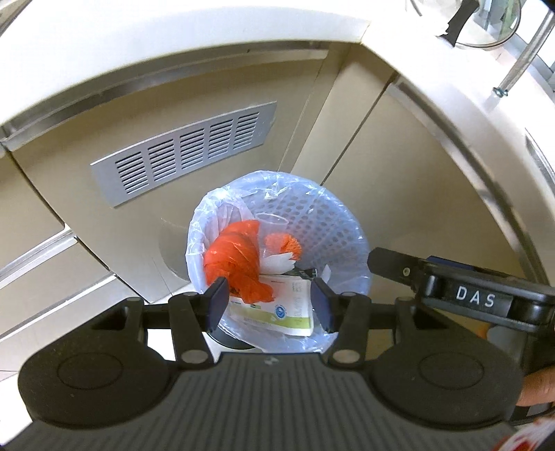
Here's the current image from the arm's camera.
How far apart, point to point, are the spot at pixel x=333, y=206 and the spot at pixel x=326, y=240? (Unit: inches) 2.5
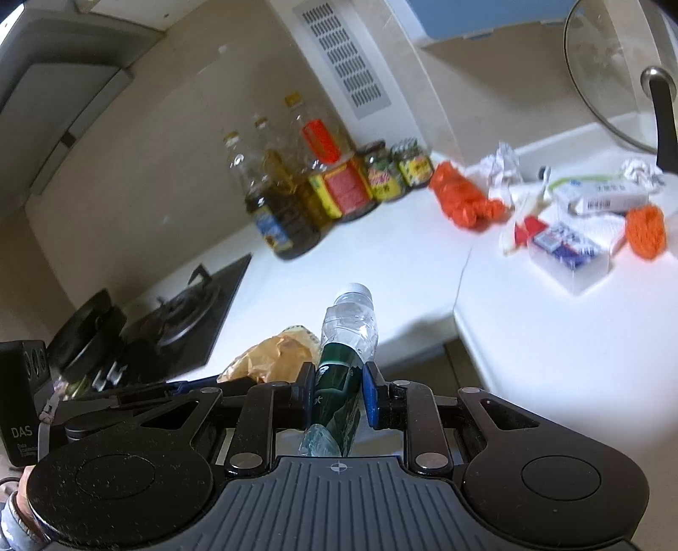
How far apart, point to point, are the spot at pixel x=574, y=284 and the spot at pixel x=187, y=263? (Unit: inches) 39.1
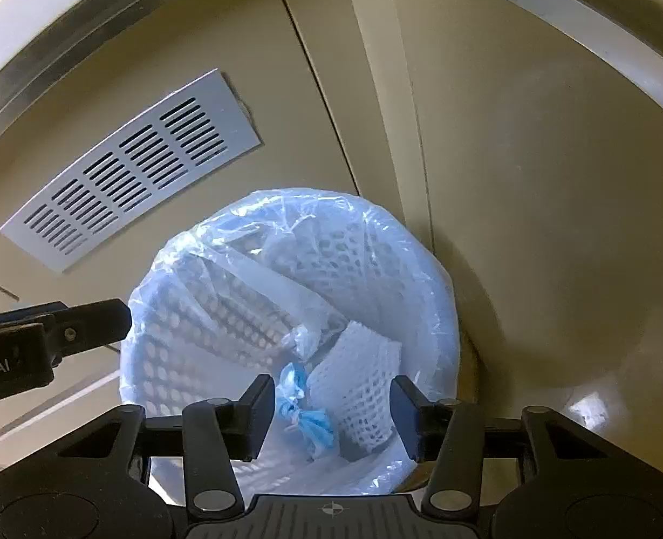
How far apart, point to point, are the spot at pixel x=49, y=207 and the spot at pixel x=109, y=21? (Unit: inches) 6.3
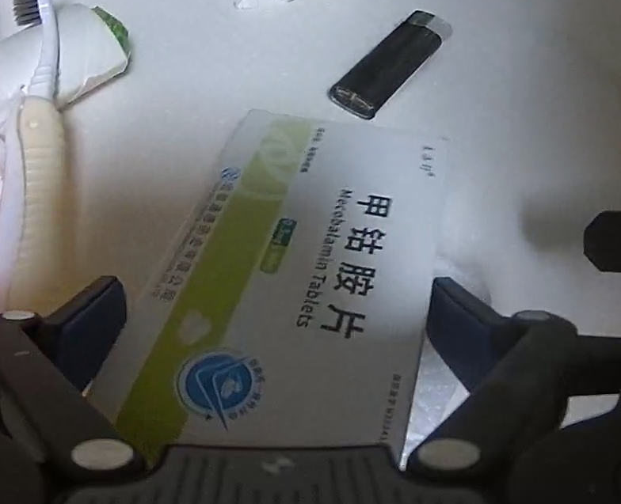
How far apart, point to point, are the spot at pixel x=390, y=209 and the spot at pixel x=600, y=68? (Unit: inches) 7.9
